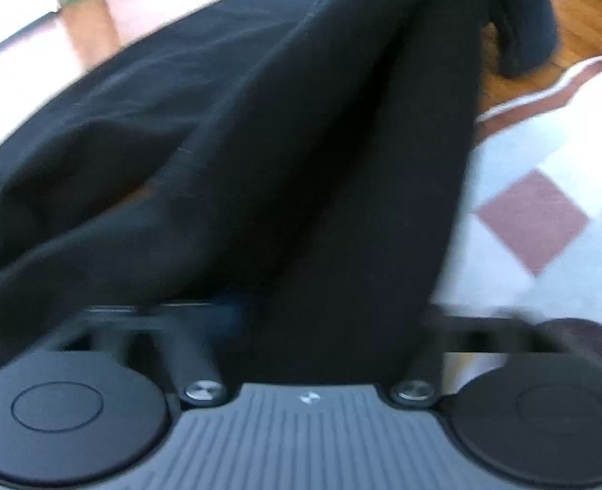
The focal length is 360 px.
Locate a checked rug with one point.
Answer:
(569, 204)

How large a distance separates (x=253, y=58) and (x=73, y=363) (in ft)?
1.15

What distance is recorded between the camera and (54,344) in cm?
7.7

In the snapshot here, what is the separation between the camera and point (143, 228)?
167mm

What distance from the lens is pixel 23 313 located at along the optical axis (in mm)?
152

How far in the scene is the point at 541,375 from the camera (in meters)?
0.07

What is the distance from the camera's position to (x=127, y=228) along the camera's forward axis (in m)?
0.17

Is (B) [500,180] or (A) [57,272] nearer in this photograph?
(A) [57,272]

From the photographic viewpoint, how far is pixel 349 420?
0.06 metres

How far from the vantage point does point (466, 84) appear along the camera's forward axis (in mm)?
96

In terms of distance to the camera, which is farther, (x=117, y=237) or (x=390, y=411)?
(x=117, y=237)

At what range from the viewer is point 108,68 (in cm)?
37.9

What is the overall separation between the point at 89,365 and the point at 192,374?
2.5cm

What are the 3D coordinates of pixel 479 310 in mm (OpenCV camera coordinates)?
(102, 39, 186)

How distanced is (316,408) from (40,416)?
58mm

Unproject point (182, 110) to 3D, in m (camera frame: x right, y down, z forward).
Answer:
(-0.105, -0.117, 0.287)

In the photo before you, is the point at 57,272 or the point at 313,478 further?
the point at 57,272

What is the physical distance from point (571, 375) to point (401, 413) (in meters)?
0.04
